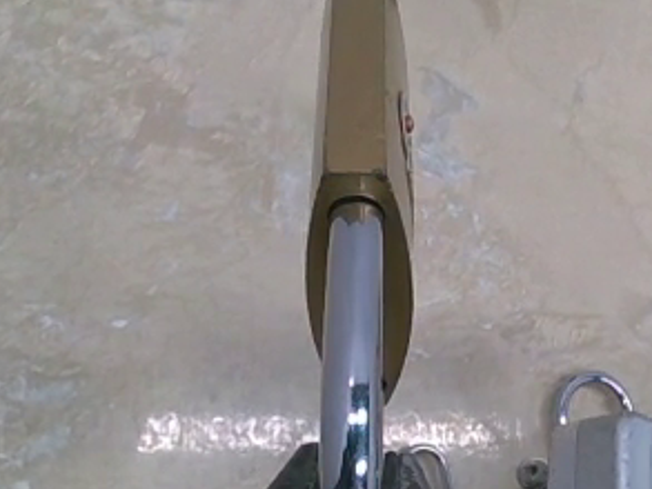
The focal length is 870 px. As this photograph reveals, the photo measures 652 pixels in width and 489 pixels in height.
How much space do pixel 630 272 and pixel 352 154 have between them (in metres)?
0.359

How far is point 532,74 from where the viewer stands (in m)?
0.460

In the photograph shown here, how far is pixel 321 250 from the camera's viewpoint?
0.131 meters

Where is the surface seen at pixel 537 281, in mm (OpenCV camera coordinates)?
(105, 18, 423)

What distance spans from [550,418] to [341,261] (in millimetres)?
313

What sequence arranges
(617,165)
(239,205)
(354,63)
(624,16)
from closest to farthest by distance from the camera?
(354,63) → (239,205) → (617,165) → (624,16)

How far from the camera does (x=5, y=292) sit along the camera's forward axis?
0.341 m

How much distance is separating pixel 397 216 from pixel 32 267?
0.825 feet

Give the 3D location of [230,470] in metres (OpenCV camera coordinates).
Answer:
(-0.038, 0.091, 0.348)

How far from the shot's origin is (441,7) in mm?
452

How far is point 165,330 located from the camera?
357mm

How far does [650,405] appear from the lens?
0.425 meters

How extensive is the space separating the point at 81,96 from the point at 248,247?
0.092m

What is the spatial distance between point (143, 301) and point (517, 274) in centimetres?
17.9

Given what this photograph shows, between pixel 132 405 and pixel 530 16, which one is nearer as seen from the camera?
pixel 132 405

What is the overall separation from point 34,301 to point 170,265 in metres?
0.054

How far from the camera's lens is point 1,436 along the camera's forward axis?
325 mm

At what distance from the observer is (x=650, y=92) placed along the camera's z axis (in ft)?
1.596

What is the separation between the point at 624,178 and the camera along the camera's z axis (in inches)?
18.18

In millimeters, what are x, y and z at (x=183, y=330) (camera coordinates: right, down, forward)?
(-57, 35, 359)

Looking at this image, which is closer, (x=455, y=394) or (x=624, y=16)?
(x=455, y=394)

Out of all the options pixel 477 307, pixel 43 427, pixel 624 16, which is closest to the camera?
pixel 43 427

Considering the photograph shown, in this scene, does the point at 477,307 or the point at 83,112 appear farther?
the point at 477,307
